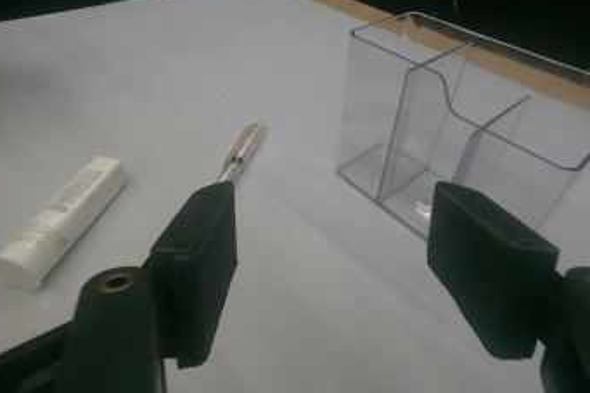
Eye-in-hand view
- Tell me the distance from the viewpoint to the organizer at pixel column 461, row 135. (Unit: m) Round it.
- Close to 0.18m.
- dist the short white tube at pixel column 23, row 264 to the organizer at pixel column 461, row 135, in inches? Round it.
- My estimate is 9in.
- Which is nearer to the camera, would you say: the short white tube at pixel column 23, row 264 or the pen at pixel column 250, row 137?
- Looks like the short white tube.
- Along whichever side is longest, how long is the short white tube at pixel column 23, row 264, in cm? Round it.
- That's around 9cm.
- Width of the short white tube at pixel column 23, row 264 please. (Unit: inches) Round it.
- Best guess: 1in.
